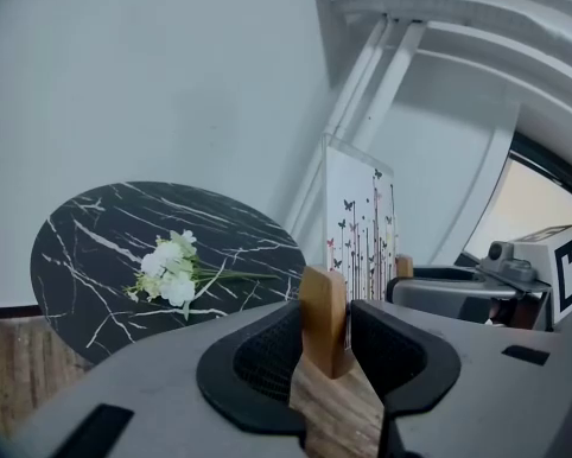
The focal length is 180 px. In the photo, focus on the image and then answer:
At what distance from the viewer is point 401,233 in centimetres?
78.6

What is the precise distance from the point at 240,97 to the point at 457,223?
119.0cm

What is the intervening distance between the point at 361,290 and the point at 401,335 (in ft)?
0.181

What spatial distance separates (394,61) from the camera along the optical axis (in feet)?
1.745

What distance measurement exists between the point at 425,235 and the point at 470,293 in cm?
84.3

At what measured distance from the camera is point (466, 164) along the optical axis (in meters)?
0.539

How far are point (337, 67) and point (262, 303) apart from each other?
1.394m

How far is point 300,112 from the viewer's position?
0.969 m

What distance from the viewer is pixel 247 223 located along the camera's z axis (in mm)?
715

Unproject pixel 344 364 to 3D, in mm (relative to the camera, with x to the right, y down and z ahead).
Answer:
(36, 95, 104)

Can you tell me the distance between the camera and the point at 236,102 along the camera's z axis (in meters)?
0.740

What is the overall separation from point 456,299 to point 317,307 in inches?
3.81

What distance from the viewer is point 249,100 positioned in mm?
767

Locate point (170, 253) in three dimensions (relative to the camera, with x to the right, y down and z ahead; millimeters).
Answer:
(-232, 50, 342)

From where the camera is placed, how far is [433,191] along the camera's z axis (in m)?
0.663

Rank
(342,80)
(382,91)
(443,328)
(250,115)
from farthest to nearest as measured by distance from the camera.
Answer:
(342,80) → (250,115) → (382,91) → (443,328)

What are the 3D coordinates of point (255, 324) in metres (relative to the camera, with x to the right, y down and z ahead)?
(-0.016, 0.046, 0.083)

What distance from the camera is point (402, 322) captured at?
0.069m

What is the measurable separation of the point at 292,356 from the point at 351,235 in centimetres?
8.6

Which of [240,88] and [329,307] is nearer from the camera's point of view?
[329,307]

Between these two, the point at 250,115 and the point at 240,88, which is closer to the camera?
the point at 240,88

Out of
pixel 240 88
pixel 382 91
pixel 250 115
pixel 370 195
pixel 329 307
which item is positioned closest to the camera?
pixel 329 307
